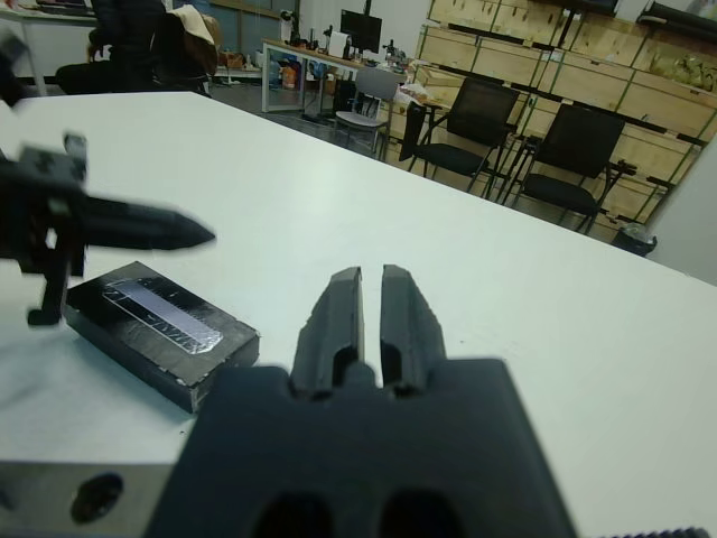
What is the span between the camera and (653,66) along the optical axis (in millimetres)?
2139

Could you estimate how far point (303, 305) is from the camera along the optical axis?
0.288 metres

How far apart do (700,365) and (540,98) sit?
2.615m

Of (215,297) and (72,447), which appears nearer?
(72,447)

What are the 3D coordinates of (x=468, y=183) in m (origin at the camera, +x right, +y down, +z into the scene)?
(0.789, -0.833, 2.654)

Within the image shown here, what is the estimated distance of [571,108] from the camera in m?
2.142

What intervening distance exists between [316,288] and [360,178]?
324 millimetres

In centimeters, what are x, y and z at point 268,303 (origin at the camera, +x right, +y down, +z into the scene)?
(-8.6, 1.3, 28.0)

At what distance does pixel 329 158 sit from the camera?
2.054ft

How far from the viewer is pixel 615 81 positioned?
2.099m

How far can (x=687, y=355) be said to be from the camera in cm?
34.8

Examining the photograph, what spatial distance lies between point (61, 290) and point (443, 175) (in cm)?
284.7

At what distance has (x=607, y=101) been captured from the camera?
215.7 cm

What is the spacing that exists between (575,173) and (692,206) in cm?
72.8

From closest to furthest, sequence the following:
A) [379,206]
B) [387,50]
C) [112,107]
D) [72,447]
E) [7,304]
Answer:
1. [72,447]
2. [7,304]
3. [379,206]
4. [112,107]
5. [387,50]

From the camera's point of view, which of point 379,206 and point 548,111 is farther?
point 548,111

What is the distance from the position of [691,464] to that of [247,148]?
0.677 m

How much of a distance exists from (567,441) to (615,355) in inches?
5.58

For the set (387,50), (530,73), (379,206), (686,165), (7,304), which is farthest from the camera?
(387,50)

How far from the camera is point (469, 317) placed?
1.060ft

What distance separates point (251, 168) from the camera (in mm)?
508

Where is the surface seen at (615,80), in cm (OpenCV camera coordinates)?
(158.0, -133.5, 209.8)

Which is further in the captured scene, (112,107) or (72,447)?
(112,107)
